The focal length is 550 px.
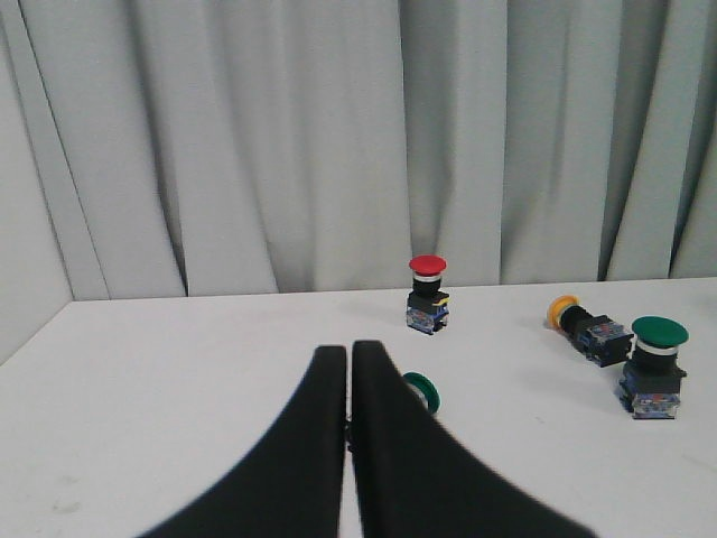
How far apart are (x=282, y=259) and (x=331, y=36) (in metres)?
0.27

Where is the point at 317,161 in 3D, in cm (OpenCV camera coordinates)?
(-4.7, -9.4, 62.4)

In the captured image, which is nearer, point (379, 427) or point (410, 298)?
point (379, 427)

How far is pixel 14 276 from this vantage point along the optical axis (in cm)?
60.3

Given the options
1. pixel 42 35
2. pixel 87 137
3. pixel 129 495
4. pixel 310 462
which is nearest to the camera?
pixel 310 462

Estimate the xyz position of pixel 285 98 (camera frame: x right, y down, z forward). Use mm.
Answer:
(-82, -162, 611)

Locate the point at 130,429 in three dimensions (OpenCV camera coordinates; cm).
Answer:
(-19.1, 15.5, 46.4)

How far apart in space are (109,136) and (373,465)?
624mm

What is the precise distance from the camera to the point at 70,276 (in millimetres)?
689

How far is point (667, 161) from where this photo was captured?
0.61 m

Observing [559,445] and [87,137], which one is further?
[87,137]

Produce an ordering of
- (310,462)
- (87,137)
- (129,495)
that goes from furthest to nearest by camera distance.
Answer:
1. (87,137)
2. (129,495)
3. (310,462)

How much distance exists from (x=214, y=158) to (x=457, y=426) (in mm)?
386

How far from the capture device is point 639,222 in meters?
0.65

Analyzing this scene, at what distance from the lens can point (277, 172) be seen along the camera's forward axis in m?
0.65

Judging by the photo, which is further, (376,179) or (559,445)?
(376,179)

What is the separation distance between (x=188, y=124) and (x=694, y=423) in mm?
550

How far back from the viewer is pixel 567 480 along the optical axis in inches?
15.10

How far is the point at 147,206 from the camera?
2.127 ft

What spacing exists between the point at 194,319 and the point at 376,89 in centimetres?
33.2

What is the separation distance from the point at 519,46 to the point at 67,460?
577 millimetres

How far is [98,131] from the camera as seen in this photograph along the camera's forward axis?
0.61 meters

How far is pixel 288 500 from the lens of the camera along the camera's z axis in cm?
6.5
